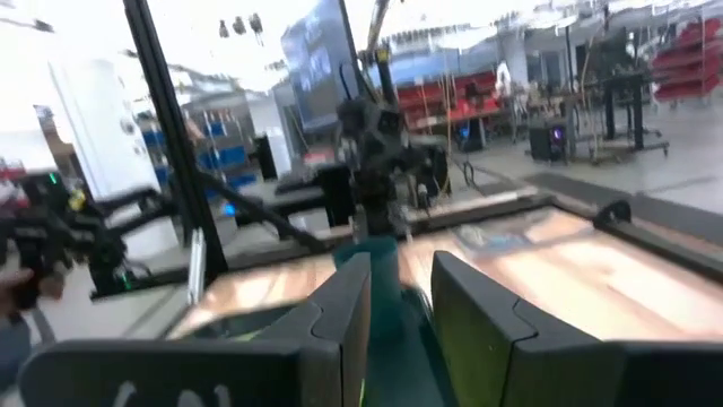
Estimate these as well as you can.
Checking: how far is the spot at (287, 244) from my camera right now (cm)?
90.1 cm
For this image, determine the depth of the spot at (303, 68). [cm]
156.2 cm
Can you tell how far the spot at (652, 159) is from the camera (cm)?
430.2 cm
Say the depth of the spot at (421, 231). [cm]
80.4 cm
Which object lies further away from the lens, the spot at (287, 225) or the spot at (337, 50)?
the spot at (337, 50)
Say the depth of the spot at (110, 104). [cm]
390.3 cm
